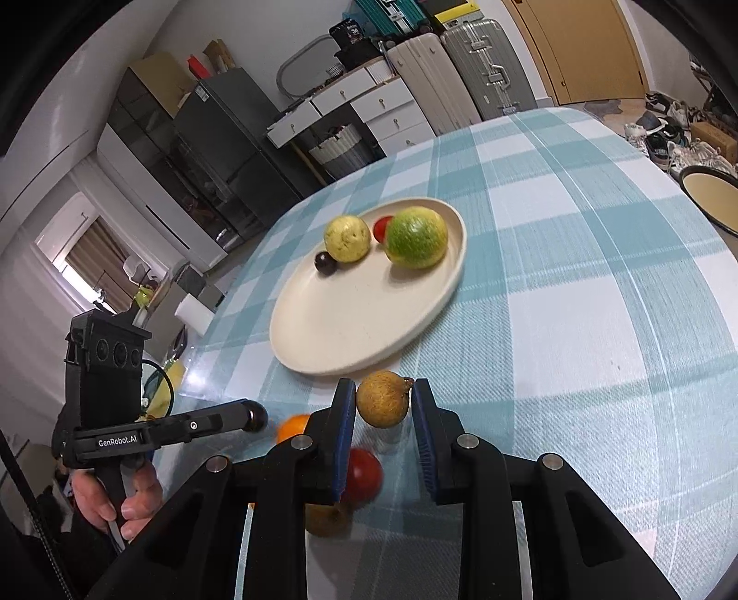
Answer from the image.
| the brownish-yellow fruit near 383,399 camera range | 116 mm |
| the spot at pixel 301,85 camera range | 1520 mm |
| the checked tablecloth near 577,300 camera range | 142 mm |
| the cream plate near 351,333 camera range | 229 mm |
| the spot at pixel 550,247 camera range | 176 mm |
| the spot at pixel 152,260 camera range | 2552 mm |
